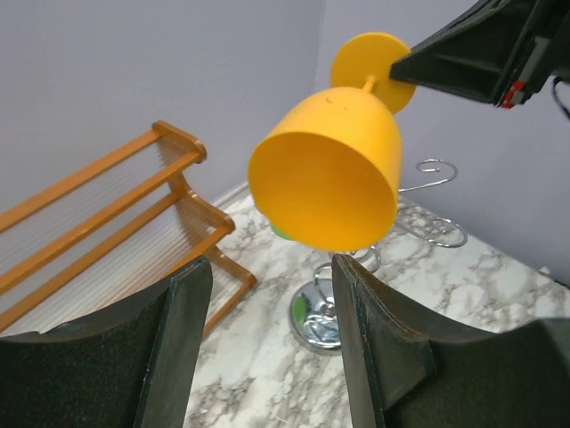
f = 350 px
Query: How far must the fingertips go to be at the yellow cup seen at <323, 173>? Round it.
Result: 5 cm
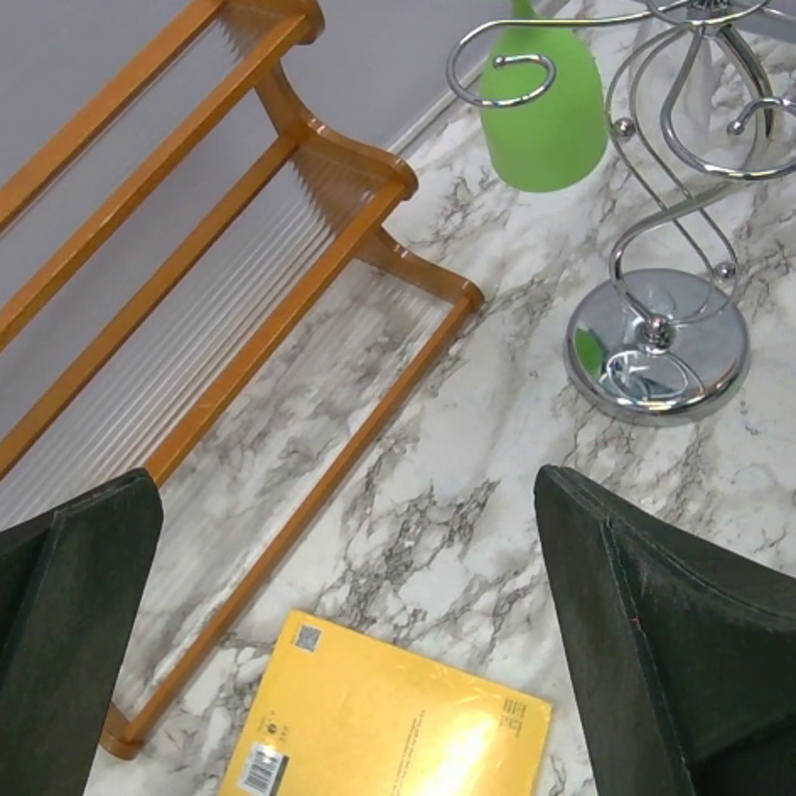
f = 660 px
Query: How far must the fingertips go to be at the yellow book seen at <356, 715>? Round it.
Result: 40 cm
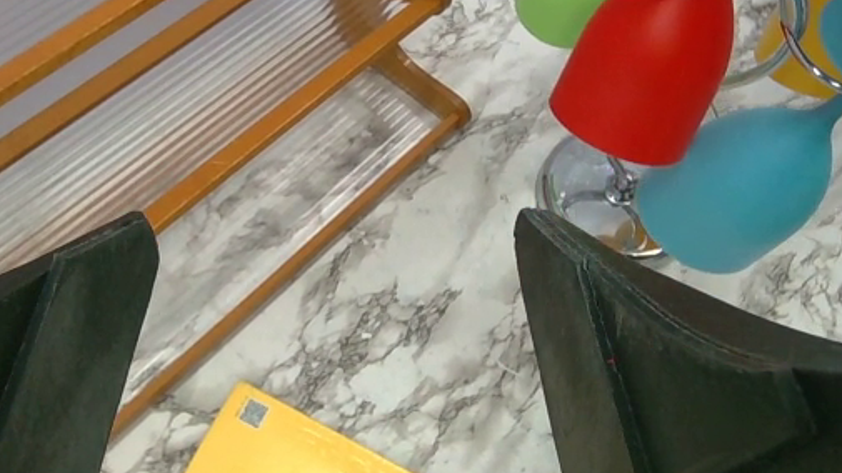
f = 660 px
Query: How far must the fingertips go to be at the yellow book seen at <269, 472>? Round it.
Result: 41 cm
